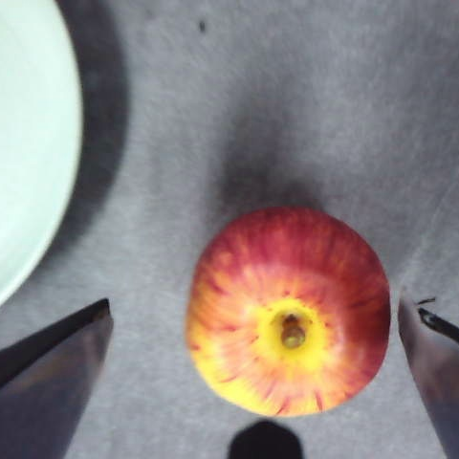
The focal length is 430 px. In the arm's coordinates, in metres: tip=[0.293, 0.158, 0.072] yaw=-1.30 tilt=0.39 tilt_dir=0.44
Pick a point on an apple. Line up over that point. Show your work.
Apple: pixel (291, 311)
Going straight down, the gripper lands at: (258, 311)
Gap right in the image ≈ 0.010 m
Gap up in the image ≈ 0.001 m
Image right, in the arm's axes = (cos(yaw), sin(yaw)) = (cos(-1.30), sin(-1.30)) = (0.267, -0.964)
Image up, in the arm's axes = (-sin(yaw), cos(yaw)) = (0.964, 0.267)
Move = gap right * image right + gap up * image up = 0.010 * (0.267, -0.964) + 0.001 * (0.964, 0.267) = (0.004, -0.009) m
Goal = tip + move = (0.293, 0.158) + (0.004, -0.009) = (0.297, 0.149) m
Distance to move = sqrt(0.004^2 + (-0.009)^2) = 0.010 m
Lined up already (within 0.02 m)? 0.010 < 0.02, so yes
